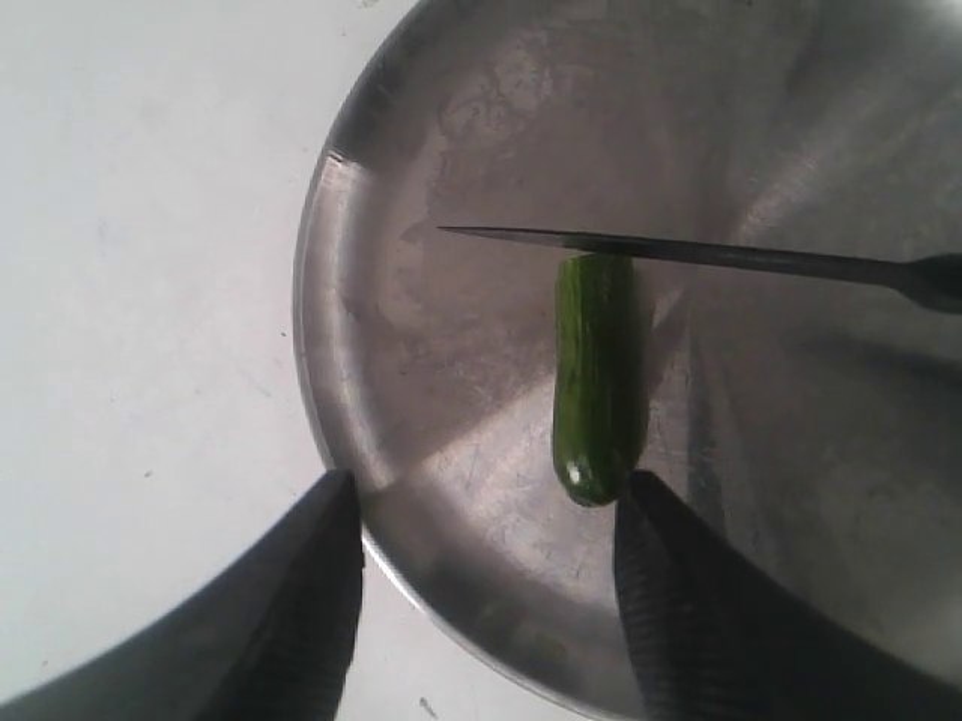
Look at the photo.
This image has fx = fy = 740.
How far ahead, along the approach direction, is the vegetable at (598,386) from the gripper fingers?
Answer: approx. 9.0 centimetres
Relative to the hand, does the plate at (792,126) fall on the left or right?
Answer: right
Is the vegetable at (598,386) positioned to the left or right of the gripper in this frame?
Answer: right
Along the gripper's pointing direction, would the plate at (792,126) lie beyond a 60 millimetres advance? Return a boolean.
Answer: true
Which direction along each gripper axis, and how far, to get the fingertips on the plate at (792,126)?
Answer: right by 9.5 centimetres, up by 4.9 centimetres, forward by 13.7 centimetres
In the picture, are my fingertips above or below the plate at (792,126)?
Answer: below
